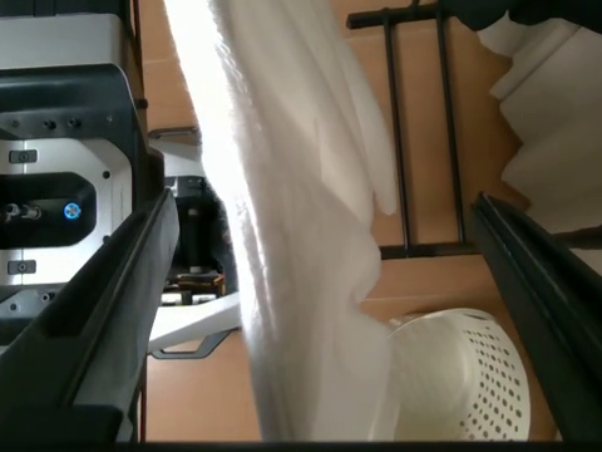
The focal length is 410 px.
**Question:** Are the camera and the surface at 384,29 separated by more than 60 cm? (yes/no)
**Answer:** Yes

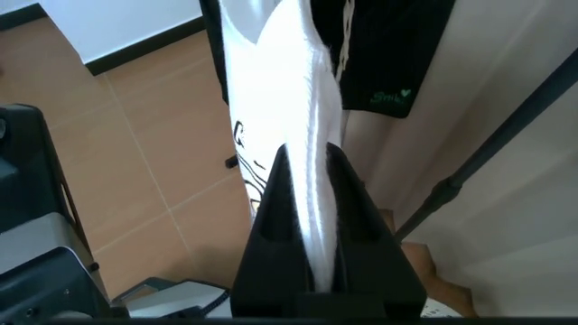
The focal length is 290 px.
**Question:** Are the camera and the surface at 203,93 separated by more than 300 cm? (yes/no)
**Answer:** No

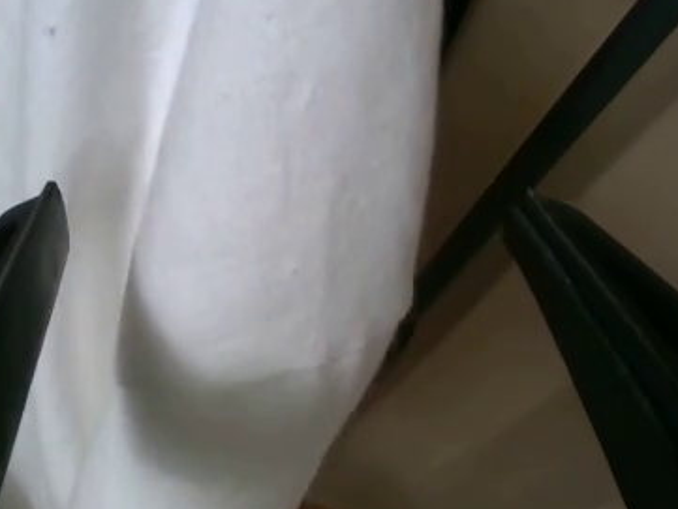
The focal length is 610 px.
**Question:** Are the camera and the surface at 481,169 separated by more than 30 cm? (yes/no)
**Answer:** Yes

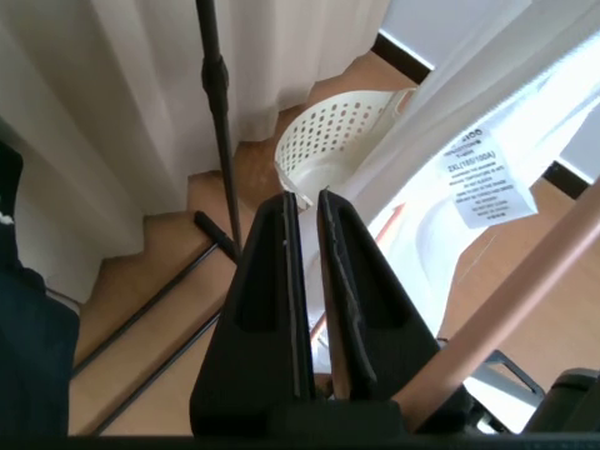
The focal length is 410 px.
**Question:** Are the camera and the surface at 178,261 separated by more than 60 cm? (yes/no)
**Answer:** Yes

